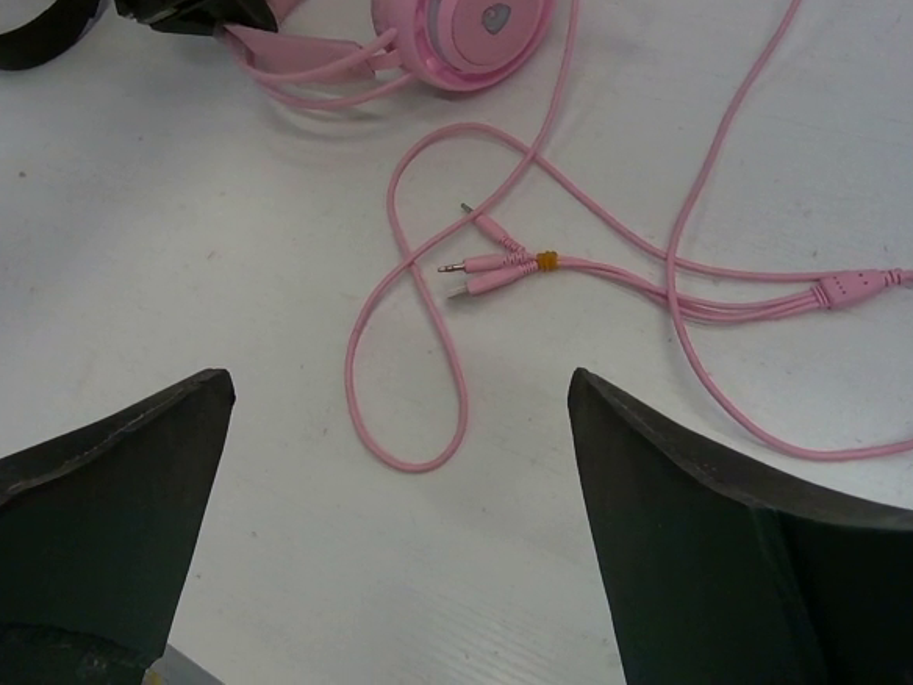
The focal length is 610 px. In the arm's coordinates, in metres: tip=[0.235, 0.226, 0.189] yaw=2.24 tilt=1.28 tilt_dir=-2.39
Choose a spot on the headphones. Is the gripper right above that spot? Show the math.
Headphones: pixel (463, 3)
Spot straight below the gripper: (506, 479)
Gap right in the picture ≈ 0.002 m
Gap up in the picture ≈ 0.227 m
Picture right, in the arm's axes = (cos(yaw), sin(yaw)) = (cos(2.24), sin(2.24)) = (-0.620, 0.784)
Picture up, in the arm's axes = (-sin(yaw), cos(yaw)) = (-0.784, -0.620)
Move = gap right × picture right + gap up × picture up = 0.002 × (-0.620, 0.784) + 0.227 × (-0.784, -0.620) = (-0.179, -0.139) m
Target = tip + move = (0.235, 0.226) + (-0.179, -0.139) = (0.056, 0.087) m
Length of the move = √((-0.179)² + (-0.139)²) = 0.227 m
Lined up (within 0.02 m)? 0.227 ≥ 0.02, so no
